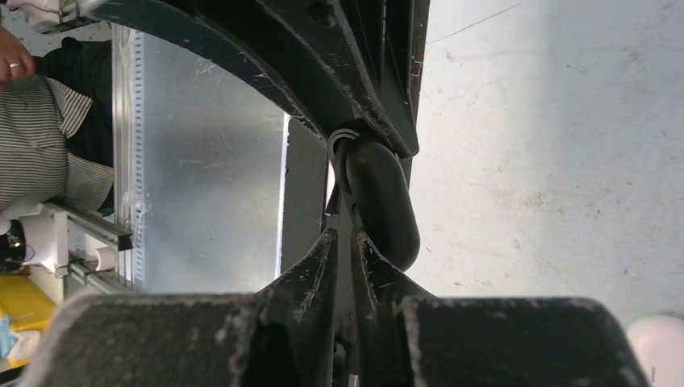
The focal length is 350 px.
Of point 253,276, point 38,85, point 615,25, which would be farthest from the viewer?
point 38,85

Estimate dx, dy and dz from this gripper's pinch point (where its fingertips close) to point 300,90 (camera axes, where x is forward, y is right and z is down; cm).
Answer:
(-1.2, -1.7, -5.9)

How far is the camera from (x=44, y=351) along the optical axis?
32 mm

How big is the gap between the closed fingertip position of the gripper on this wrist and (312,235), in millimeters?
243

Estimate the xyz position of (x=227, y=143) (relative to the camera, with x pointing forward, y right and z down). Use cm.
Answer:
(46.5, -15.8, -6.7)

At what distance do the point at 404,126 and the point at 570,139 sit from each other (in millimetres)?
170

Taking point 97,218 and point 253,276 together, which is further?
point 97,218

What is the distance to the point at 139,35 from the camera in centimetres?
58.1

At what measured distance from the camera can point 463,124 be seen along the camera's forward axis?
291 mm

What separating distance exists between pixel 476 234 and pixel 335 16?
0.237m

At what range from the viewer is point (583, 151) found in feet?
0.800

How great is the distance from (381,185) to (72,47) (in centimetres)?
95.7

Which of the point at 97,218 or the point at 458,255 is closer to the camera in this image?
the point at 458,255

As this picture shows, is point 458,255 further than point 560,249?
Yes

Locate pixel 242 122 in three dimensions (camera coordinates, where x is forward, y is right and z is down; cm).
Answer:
(44.5, -13.1, -9.2)

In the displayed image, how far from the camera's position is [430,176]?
1.021 ft

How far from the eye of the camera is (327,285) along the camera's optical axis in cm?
10.0

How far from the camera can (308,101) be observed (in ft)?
0.463

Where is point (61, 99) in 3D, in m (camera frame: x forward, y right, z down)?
(0.786, -0.649, -0.216)

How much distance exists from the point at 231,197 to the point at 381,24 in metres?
0.391

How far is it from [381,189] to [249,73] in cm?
6.5

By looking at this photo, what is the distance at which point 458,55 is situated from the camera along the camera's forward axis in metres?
0.288

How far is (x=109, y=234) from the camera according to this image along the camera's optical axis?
0.652 m

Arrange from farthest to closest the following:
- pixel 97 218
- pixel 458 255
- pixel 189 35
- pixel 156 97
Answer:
pixel 97 218 → pixel 156 97 → pixel 458 255 → pixel 189 35

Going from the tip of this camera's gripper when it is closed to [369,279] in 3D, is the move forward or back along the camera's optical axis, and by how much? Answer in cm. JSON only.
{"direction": "back", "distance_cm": 5.9}

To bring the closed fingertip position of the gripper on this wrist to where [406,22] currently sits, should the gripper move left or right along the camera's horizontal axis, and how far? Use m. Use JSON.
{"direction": "right", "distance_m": 0.026}
